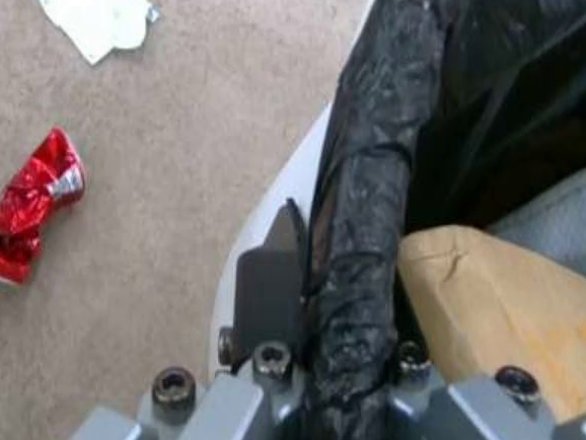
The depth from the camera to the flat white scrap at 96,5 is 0.56 meters.
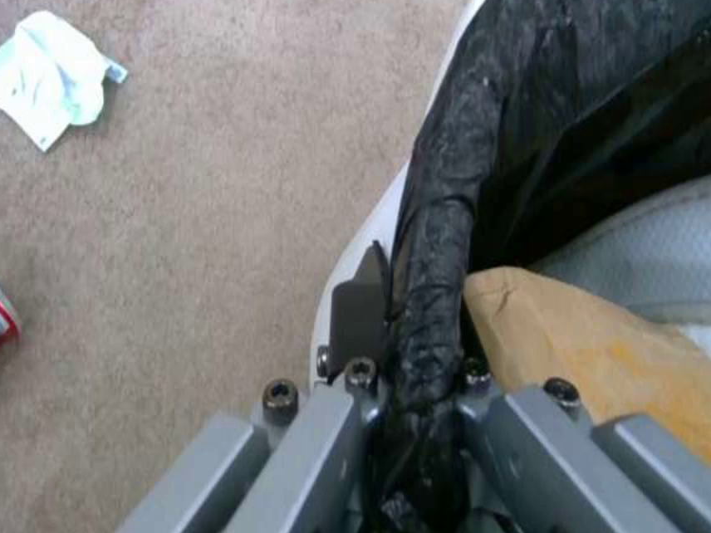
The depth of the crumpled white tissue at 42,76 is 0.39 meters.
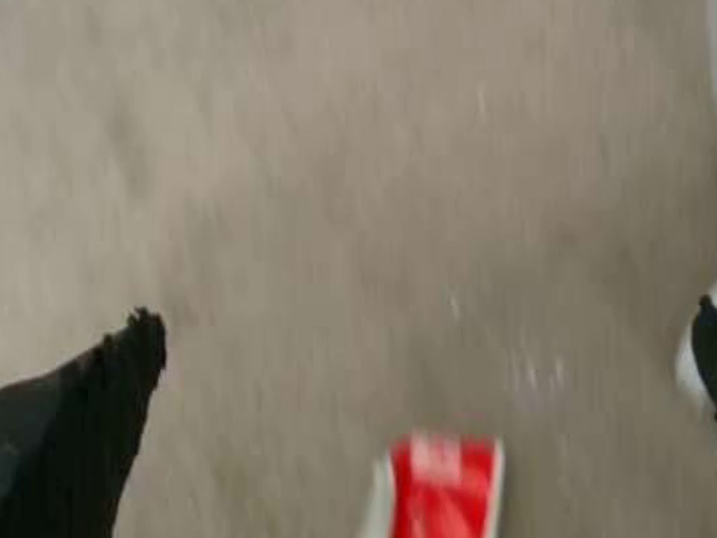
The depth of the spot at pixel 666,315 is 0.45 meters.
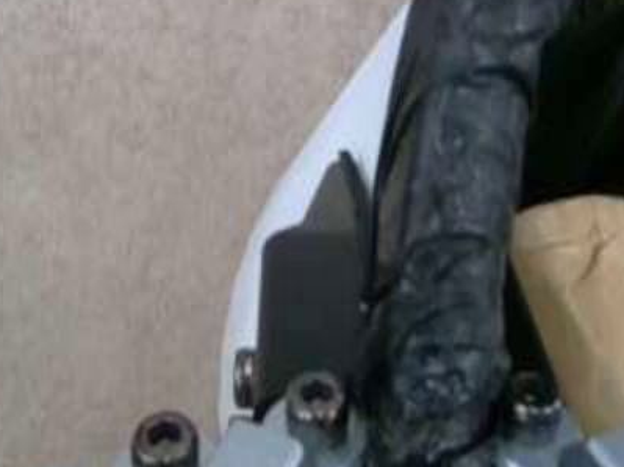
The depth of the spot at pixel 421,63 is 0.11 meters.
